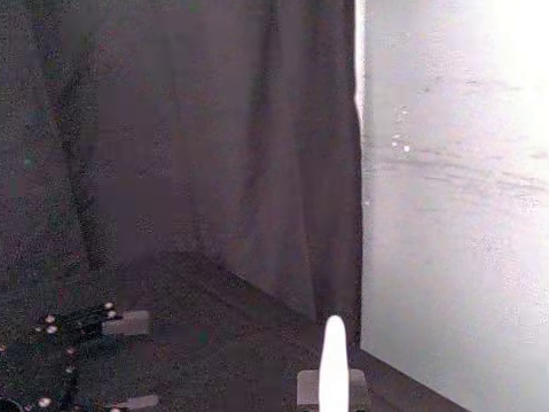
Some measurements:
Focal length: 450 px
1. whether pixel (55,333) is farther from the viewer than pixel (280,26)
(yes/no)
No.
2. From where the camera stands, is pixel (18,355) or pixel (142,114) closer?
Pixel (18,355).
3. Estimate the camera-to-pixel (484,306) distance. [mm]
698 mm.
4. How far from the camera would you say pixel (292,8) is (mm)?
759 mm.
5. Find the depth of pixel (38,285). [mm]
725 mm.
